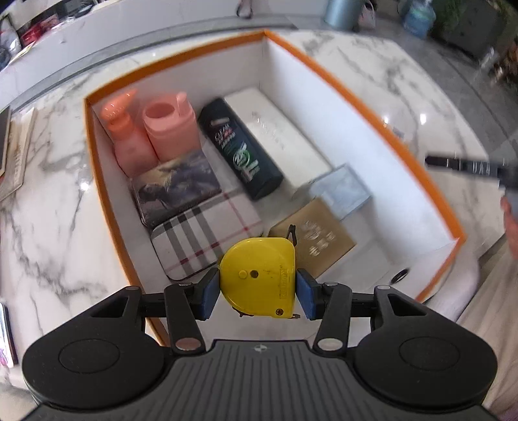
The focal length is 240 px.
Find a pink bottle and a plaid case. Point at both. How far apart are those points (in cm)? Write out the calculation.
Pink bottle: pixel (170, 119), depth ≈ 21.0 cm
Plaid case: pixel (195, 239), depth ≈ 21.1 cm
Difference across the image ≈ 11.7 cm
Depth difference = 21.1 - 21.0 = 0.1 cm
Straight-line distance = √(difference across the image² + depth difference²) = √(11.7² + 0.1²) = 11.7 cm
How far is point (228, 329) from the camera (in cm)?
21.1
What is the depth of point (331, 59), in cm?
40.8
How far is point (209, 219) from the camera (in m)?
0.221
